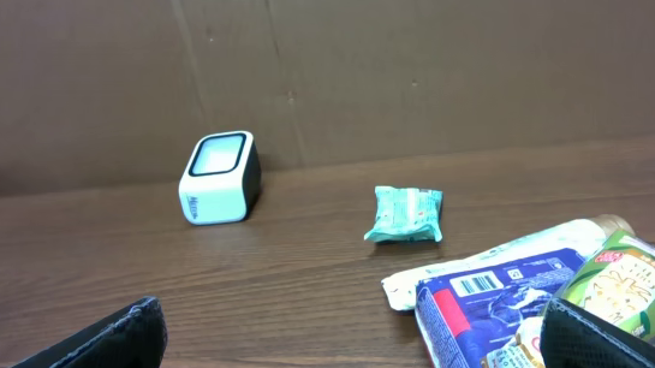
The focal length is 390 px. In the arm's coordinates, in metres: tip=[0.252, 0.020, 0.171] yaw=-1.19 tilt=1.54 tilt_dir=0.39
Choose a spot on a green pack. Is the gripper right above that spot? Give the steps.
Green pack: pixel (636, 288)
Where the gripper would land: below the picture
Error right in the picture ≈ 0.134 m
Error up in the picture ≈ 0.083 m
Picture right, in the arm's axes = (cos(yaw), sin(yaw)) = (cos(-1.19), sin(-1.19)) = (0.372, -0.928)
Picture up, in the arm's axes = (-sin(yaw), cos(yaw)) = (0.928, 0.372)
Move = error right × picture right + error up × picture up = 0.134 × (0.372, -0.928) + 0.083 × (0.928, 0.372) = (0.127, -0.093) m
Goal = tip + move = (0.252, 0.020) + (0.127, -0.093) = (0.379, -0.073) m
Distance to move = √(0.127² + (-0.093)²) = 0.157 m
Lined up (within 0.02 m)? 0.157 ≥ 0.02, so no
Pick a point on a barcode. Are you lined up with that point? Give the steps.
Barcode: pixel (481, 282)
Where the gripper would land: below the picture
Error right in the picture ≈ 0.074 m
Error up in the picture ≈ 0.144 m
Picture right, in the arm's axes = (cos(yaw), sin(yaw)) = (cos(-1.19), sin(-1.19)) = (0.372, -0.928)
Picture up, in the arm's axes = (-sin(yaw), cos(yaw)) = (0.928, 0.372)
Move = error right × picture right + error up × picture up = 0.074 × (0.372, -0.928) + 0.144 × (0.928, 0.372) = (0.161, -0.015) m
Goal = tip + move = (0.252, 0.020) + (0.161, -0.015) = (0.413, 0.005) m
Distance to move = √(0.161² + (-0.015)²) = 0.162 m
Lined up (within 0.02 m)? 0.162 ≥ 0.02, so no
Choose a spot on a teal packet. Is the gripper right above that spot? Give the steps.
Teal packet: pixel (409, 206)
Where the gripper would land: below the picture
Error right in the picture ≈ 0.041 m
Error up in the picture ≈ 0.311 m
Picture right, in the arm's axes = (cos(yaw), sin(yaw)) = (cos(-1.19), sin(-1.19)) = (0.372, -0.928)
Picture up, in the arm's axes = (-sin(yaw), cos(yaw)) = (0.928, 0.372)
Move = error right × picture right + error up × picture up = 0.041 × (0.372, -0.928) + 0.311 × (0.928, 0.372) = (0.304, 0.078) m
Goal = tip + move = (0.252, 0.020) + (0.304, 0.078) = (0.556, 0.098) m
Distance to move = √(0.304² + 0.078²) = 0.314 m
Lined up (within 0.02 m)? 0.314 ≥ 0.02, so no
